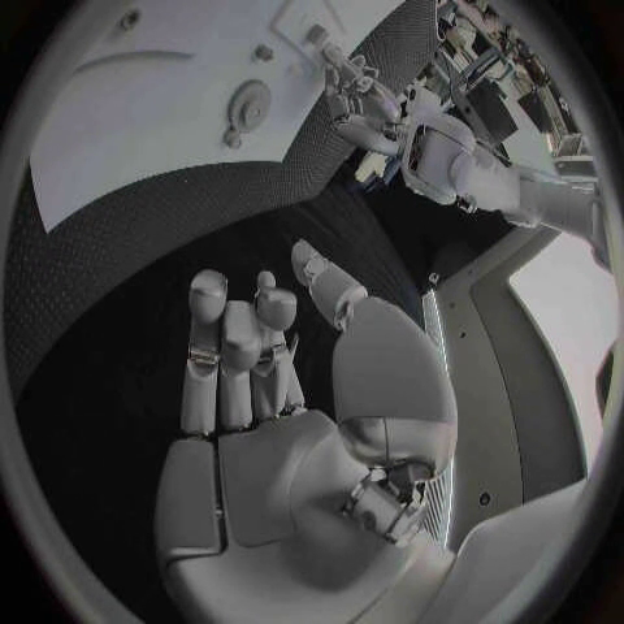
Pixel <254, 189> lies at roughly 31.9 centimeters from the camera.
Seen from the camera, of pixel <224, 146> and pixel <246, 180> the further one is pixel <246, 180>.
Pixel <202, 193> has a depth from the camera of 21.3 centimeters.
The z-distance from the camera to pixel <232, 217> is 32.9 centimeters.
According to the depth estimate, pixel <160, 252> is 21.2 centimeters from the camera.
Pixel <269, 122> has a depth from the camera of 20.2 centimeters.
